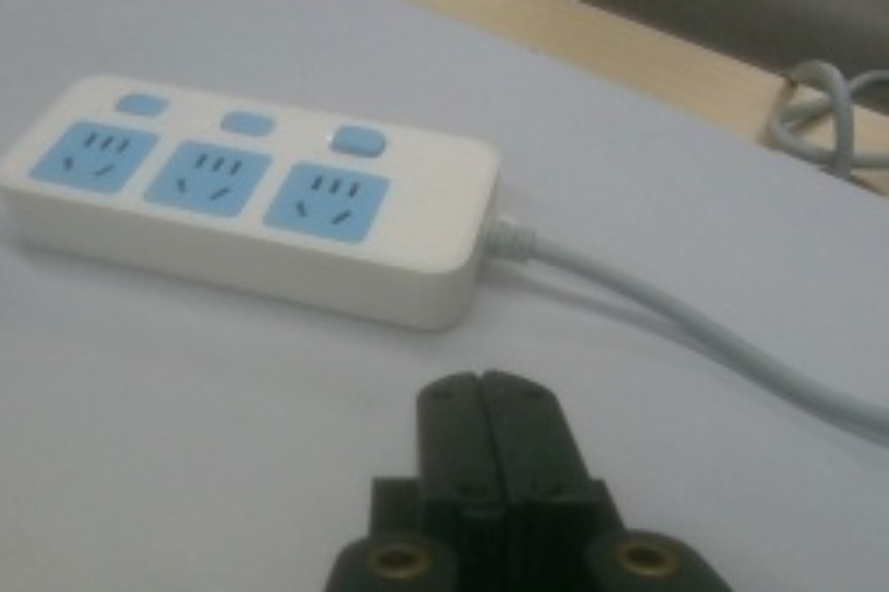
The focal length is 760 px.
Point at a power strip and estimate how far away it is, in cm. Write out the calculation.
Pixel: (250, 204)
Edge pixels: (15, 142), (477, 241)
Size in pixels = √((477 − 15)² + (241 − 142)²) = 472 px
Real size ≈ 16.7 cm
Depth = focal length × real size ÷ size in pixels = 760 × 16.7 ÷ 472 = 26.9 cm
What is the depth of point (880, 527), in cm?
22.1
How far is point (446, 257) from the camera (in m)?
0.237
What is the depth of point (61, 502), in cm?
21.6
